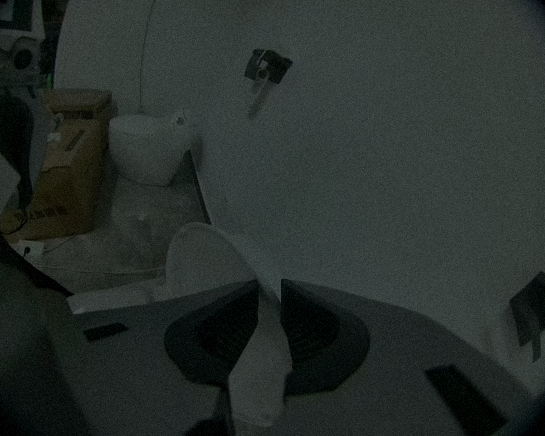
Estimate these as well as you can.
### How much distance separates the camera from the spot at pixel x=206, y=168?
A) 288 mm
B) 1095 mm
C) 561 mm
B) 1095 mm

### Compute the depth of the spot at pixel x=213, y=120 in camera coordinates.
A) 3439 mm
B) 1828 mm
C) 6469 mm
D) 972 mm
D) 972 mm

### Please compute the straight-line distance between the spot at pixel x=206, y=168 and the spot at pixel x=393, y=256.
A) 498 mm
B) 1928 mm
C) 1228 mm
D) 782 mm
C) 1228 mm

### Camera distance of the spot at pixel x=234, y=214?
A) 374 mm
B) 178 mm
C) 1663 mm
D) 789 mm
D) 789 mm

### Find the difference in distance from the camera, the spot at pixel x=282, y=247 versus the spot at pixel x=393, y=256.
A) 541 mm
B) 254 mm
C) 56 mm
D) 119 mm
B) 254 mm

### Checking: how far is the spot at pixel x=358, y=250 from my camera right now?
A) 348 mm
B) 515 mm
A) 348 mm

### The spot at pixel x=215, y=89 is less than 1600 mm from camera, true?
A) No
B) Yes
B) Yes

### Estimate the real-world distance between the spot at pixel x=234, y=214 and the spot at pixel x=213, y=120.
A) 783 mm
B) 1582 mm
A) 783 mm

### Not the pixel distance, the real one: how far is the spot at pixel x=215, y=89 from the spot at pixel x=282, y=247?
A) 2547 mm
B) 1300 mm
B) 1300 mm

